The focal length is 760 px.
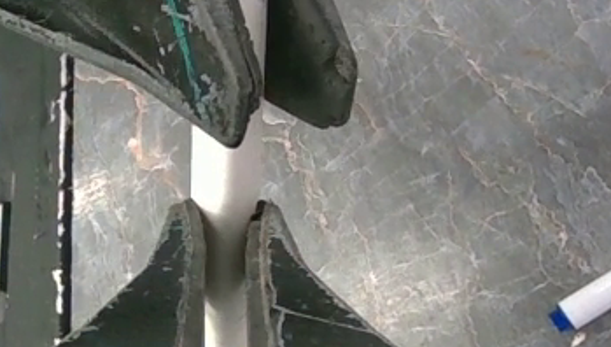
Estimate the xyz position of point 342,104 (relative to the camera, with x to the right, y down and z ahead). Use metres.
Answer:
(0.006, -0.012, 0.127)

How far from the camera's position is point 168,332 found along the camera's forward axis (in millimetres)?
85

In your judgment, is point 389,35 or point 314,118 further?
point 389,35

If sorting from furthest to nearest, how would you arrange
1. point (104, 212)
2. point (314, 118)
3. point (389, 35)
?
point (104, 212), point (389, 35), point (314, 118)

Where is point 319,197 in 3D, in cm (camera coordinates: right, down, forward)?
(0.5, 1.0, 32.7)

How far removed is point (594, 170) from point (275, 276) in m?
0.203

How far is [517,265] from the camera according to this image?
278 millimetres

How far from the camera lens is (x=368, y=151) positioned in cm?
32.4

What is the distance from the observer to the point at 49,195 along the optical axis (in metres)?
0.409

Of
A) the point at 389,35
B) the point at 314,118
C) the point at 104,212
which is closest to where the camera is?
the point at 314,118

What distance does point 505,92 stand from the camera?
304 mm

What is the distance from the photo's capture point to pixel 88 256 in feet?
1.245

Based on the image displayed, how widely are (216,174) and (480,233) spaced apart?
17.9 centimetres

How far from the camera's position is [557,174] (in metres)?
0.283

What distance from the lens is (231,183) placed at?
0.424ft

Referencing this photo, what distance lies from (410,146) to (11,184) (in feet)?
0.794

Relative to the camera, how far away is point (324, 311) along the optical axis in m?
0.094

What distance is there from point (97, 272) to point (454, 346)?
183mm

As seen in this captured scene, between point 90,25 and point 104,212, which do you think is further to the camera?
point 104,212

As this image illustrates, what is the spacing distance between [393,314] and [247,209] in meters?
0.172

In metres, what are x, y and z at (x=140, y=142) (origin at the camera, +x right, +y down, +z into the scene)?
(-0.087, -0.016, 0.390)
